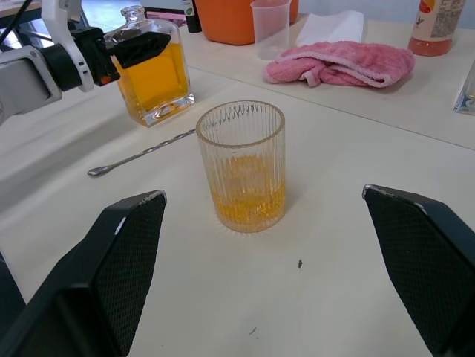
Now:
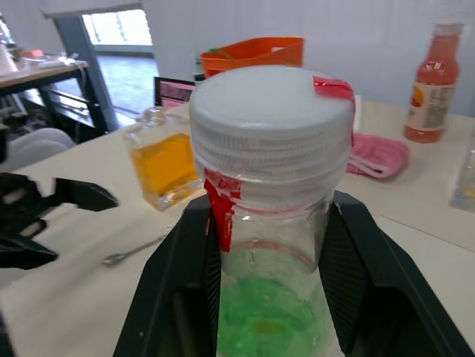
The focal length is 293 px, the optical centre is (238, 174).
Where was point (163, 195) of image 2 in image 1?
[151, 110]
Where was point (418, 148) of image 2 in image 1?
[424, 60]
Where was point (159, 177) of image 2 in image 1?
[144, 87]
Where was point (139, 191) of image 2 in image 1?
[125, 111]
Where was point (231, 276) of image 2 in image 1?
moved
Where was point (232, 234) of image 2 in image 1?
moved
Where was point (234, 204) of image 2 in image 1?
moved
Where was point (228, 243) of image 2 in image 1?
moved
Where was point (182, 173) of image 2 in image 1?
[169, 85]
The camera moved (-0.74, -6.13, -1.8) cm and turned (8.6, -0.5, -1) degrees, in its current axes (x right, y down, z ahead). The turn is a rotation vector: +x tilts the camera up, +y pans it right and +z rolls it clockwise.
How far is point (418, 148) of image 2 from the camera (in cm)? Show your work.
Match in image 1: (424, 60)
Lens distortion: small
With the camera's turn undone = (424, 60) rotated by (-8.6, 0.5, 1) degrees = (421, 111)
Shift in y = 111 − 148 = -37 px
Pixels from centre = 111 − 174 = -63 px
Depth = (focal length × move down − pixels from centre × move ahead) ÷ shift = (293 × (-6.13) − (-63) × (-1.8)) ÷ (-37) = (-1796.09 − 113.4) ÷ (-37) = -1909.49 ÷ (-37) = 51.6 cm
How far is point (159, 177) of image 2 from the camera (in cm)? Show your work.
Match in image 1: (144, 87)
Lens distortion: small
With the camera's turn undone = (144, 87) rotated by (-8.6, 0.5, 1) degrees = (151, 132)
Shift in y = 132 − 177 = -45 px
Pixels from centre = 132 − 174 = -42 px
Depth = (focal length × move down − pixels from centre × move ahead) ÷ shift = (293 × (-6.13) − (-42) × (-1.8)) ÷ (-45) = (-1796.09 − 75.6) ÷ (-45) = -1871.69 ÷ (-45) = 41.6 cm
